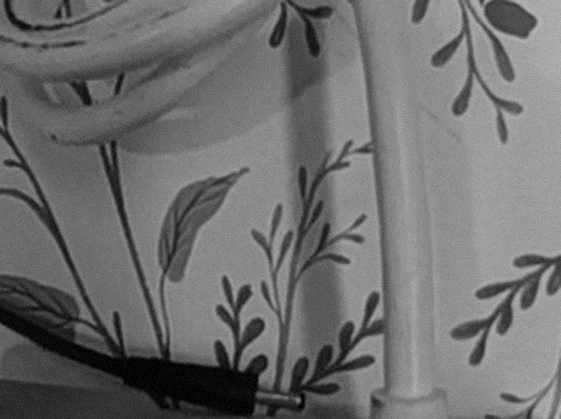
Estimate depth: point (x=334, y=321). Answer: Roughly 13.2 cm.
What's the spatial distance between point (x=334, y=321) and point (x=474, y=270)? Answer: Roughly 2.9 cm.
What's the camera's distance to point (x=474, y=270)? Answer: Roughly 12.7 cm.
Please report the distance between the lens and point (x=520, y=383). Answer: Roughly 12.4 cm.
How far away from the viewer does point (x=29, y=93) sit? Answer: Roughly 13.8 cm.
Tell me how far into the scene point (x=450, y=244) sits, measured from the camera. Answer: Roughly 12.8 cm.
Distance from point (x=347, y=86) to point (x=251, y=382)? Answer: Roughly 6.1 cm.
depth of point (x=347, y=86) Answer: Roughly 13.4 cm.
